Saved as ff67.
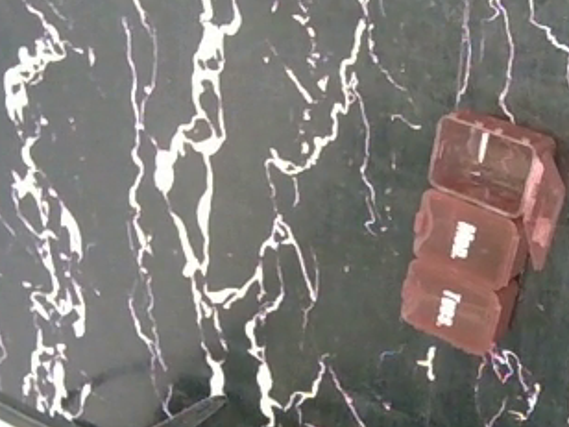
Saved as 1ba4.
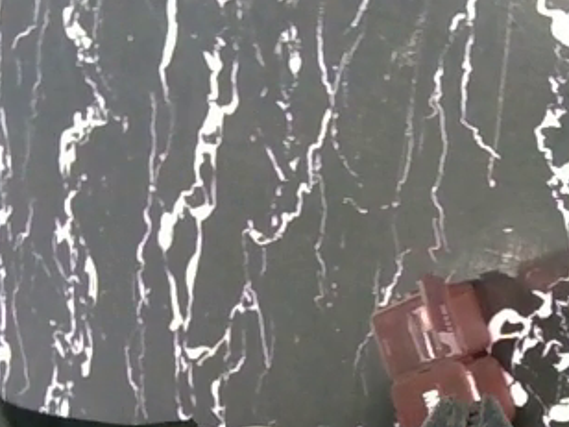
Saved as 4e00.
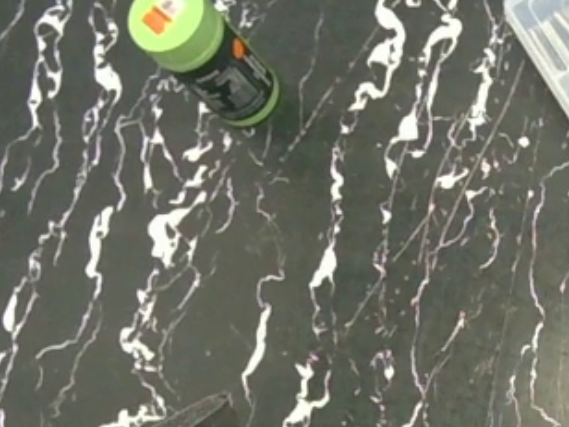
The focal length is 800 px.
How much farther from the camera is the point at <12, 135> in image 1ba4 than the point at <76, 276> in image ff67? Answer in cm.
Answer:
8.9 centimetres
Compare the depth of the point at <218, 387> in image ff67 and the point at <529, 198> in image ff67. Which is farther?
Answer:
the point at <218, 387> in image ff67
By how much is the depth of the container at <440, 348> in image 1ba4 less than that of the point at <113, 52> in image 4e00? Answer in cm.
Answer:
39.4 centimetres
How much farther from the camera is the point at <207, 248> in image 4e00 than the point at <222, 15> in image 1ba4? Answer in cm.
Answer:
19.1 centimetres
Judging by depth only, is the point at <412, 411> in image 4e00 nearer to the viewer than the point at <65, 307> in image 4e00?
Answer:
yes
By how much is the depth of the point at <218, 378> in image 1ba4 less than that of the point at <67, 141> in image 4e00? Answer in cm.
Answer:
24.4 centimetres
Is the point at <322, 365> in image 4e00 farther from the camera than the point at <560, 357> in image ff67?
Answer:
yes
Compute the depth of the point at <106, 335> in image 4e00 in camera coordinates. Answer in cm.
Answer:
59.7 centimetres
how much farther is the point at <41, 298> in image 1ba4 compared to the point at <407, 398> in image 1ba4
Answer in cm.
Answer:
27.6 centimetres
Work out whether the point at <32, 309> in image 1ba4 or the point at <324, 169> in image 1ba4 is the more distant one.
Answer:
the point at <32, 309> in image 1ba4
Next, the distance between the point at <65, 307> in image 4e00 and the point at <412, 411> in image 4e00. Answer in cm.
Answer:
26.9 centimetres
